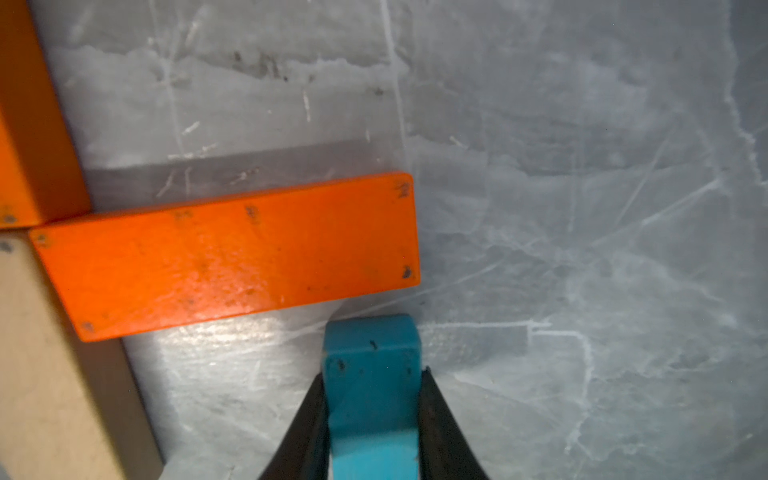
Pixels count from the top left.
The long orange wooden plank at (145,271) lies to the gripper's left.
